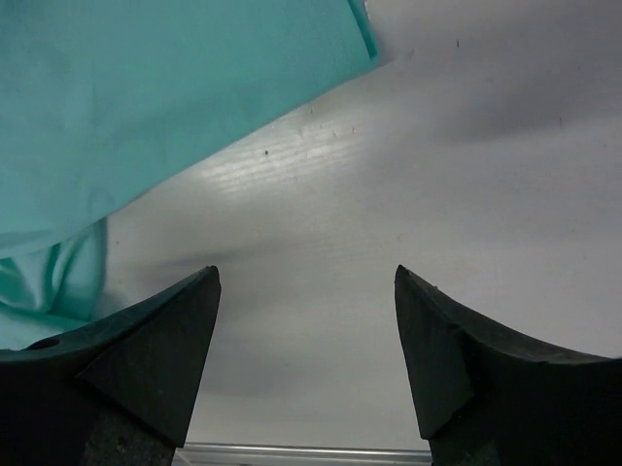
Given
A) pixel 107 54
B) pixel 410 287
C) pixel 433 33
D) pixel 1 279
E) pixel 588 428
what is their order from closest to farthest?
pixel 588 428 < pixel 410 287 < pixel 433 33 < pixel 107 54 < pixel 1 279

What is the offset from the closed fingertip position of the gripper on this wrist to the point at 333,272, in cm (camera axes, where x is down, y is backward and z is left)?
(0.8, -9.8, -1.5)

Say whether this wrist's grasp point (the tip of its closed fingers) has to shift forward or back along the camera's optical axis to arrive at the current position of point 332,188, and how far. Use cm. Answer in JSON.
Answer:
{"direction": "forward", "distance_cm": 6.3}

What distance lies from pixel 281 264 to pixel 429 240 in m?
0.096

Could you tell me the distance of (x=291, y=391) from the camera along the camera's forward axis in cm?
34.3

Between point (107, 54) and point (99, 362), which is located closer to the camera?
point (99, 362)

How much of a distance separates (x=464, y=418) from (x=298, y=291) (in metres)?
0.193

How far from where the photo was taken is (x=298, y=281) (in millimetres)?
259

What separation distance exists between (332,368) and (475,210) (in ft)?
0.584

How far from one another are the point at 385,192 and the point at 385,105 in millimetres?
47

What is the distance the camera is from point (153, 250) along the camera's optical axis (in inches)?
10.58

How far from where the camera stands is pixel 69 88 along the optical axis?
203 millimetres

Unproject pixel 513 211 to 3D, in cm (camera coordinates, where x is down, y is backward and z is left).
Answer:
(-1.0, -19.9, -10.2)

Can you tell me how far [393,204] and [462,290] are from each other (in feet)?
0.248

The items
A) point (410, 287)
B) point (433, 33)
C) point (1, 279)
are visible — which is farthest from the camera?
point (1, 279)

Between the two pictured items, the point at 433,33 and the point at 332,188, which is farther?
the point at 332,188

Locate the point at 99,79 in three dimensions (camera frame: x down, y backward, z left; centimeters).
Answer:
(-7.9, -19.7, 11.4)

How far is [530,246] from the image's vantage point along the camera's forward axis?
0.210 m

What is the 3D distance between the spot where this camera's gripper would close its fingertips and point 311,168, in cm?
7.8

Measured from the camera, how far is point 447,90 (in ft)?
0.564

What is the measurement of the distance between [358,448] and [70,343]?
1.223 feet

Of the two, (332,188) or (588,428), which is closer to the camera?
(588,428)

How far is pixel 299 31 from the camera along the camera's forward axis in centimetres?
16.8

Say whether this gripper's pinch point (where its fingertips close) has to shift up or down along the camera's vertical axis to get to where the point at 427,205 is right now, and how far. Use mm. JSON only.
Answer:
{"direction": "up", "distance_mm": 32}

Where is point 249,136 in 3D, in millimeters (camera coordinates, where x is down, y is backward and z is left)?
(-50, -203, 37)

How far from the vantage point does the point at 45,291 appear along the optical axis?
0.944 ft

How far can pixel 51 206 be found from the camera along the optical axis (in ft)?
0.823
